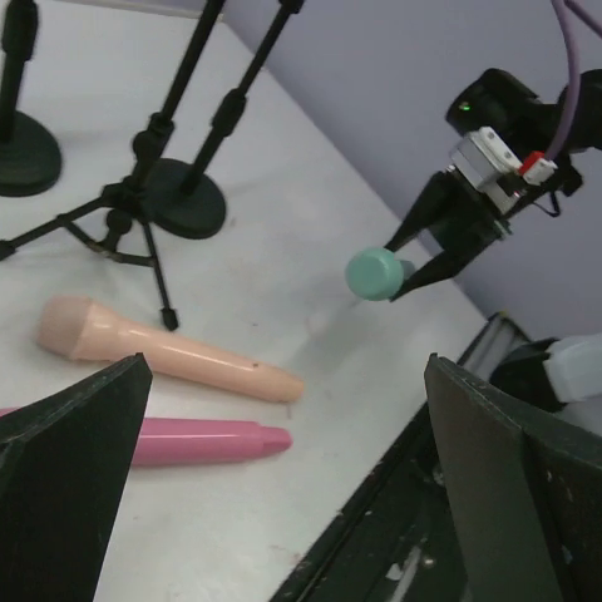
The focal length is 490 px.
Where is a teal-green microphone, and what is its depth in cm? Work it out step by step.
Location: (376, 275)
Endpoints: (356, 255), (397, 290)
Size in the image = √((397 − 356)² + (290 − 255)²) = 54 px
Physical size ≈ 4.3 cm
Distance = focal length × physical size / size in the image = 490 × 4.3 / 54 = 39.0 cm
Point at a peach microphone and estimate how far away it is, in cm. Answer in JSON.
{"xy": [79, 329], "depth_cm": 35.9}
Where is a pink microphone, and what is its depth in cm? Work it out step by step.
Location: (168, 442)
Endpoints: (211, 420), (211, 463)
Size in the image = 463 − 420 = 43 px
Physical size ≈ 3.3 cm
Distance = focal length × physical size / size in the image = 490 × 3.3 / 43 = 37.6 cm
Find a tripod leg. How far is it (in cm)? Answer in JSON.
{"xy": [168, 314], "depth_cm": 44.2}
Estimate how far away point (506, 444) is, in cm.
8.9
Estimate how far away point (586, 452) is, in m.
0.076
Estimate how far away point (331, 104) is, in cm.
87.3
